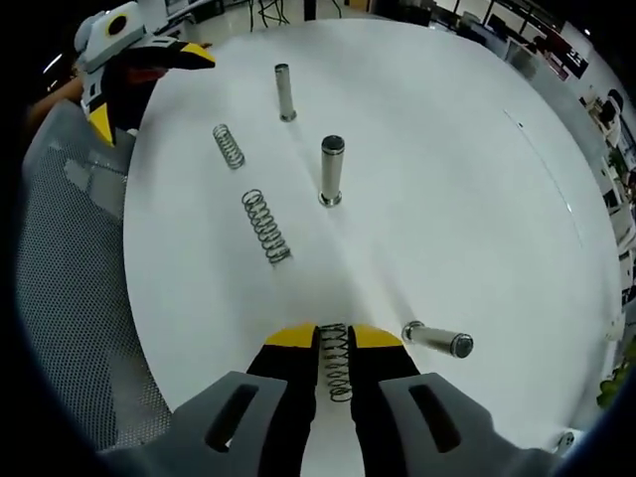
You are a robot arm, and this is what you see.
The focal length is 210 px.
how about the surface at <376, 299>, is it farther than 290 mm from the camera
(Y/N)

N.

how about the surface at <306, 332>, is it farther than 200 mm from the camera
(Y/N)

N.

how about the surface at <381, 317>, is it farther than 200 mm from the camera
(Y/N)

N.

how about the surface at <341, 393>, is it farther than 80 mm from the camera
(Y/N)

Y.

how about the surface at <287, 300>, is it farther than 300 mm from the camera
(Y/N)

N.

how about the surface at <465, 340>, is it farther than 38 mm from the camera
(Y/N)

Y.

